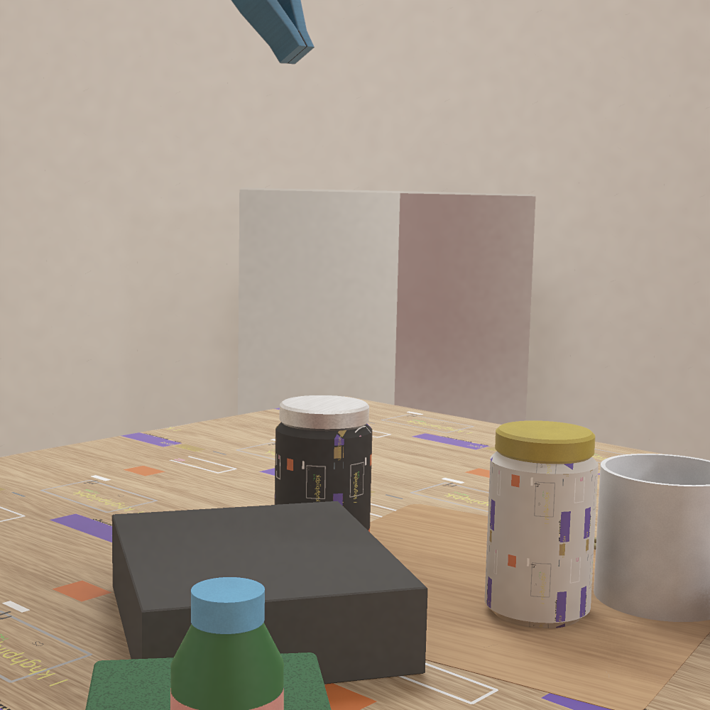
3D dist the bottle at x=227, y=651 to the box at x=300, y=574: 19.2 cm
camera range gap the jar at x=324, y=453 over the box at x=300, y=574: 18.4 cm
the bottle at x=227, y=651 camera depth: 44.9 cm
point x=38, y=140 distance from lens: 309.5 cm
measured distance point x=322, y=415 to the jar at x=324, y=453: 2.7 cm
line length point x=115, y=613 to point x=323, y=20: 262.3 cm
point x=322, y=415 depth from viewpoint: 82.3 cm
